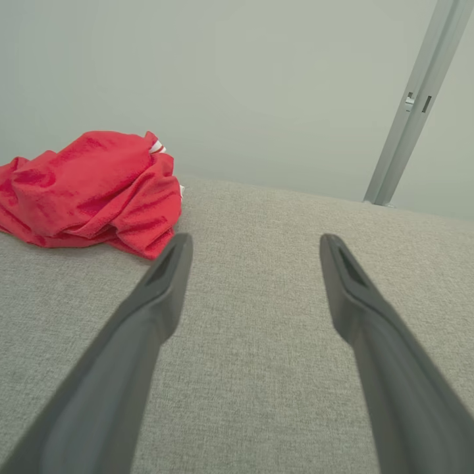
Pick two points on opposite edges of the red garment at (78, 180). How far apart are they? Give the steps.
True size ≈ 11.0 cm
Edge pixels: (70, 248), (84, 133)
Apparent size = √((84 - 70)² + (248 - 133)²) = 116 px
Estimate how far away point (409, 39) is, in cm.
61.6
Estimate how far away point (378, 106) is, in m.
0.684
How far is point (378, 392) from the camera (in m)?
0.064
